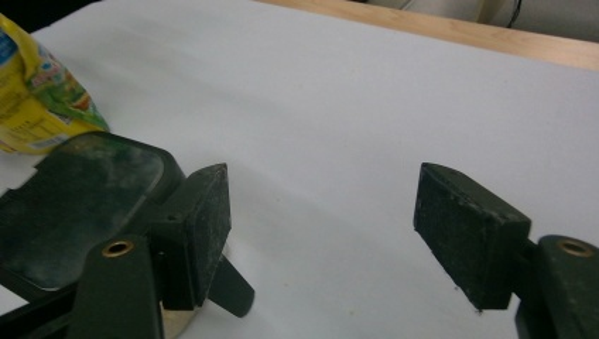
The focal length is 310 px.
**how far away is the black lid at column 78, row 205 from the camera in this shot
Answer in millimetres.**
~126 mm.

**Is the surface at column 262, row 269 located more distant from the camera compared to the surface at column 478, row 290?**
Yep.

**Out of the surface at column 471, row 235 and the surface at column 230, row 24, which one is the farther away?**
The surface at column 230, row 24.

